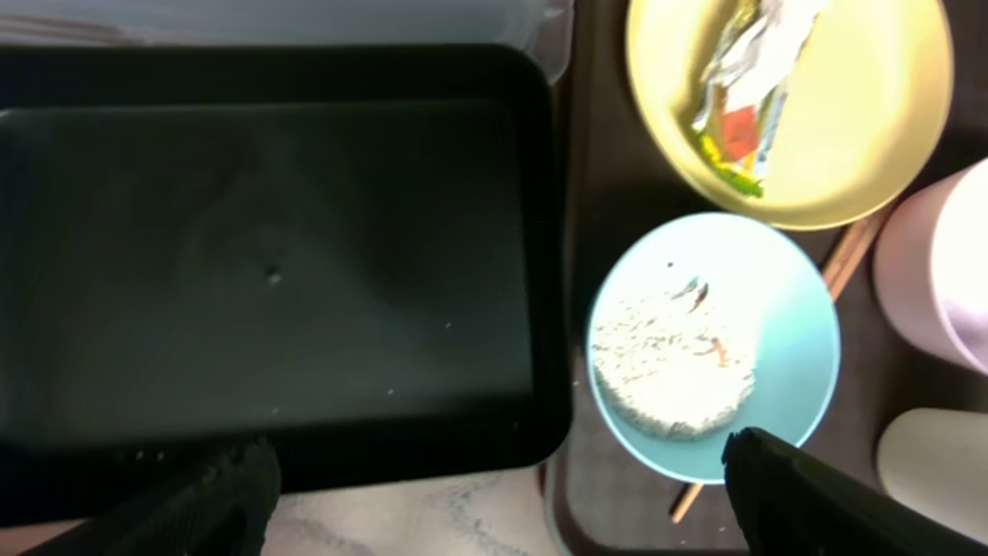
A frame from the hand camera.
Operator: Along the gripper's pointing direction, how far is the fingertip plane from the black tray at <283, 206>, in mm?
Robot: 163 millimeters
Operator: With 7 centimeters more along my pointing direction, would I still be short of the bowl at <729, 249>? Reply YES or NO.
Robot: YES
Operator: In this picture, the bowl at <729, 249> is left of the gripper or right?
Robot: Right
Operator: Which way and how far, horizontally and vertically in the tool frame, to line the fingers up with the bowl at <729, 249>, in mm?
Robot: Right by 121 millimeters, down by 28 millimeters
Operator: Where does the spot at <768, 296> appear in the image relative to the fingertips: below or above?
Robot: Above
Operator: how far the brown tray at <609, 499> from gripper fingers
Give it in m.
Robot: 0.195 meters
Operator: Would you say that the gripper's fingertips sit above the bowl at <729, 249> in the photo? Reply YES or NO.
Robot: NO
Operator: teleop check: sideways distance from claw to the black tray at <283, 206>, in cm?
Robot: Left by 10.4 centimeters
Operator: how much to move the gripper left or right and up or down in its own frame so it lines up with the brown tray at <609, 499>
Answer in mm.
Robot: Right by 59 millimeters, down by 147 millimeters
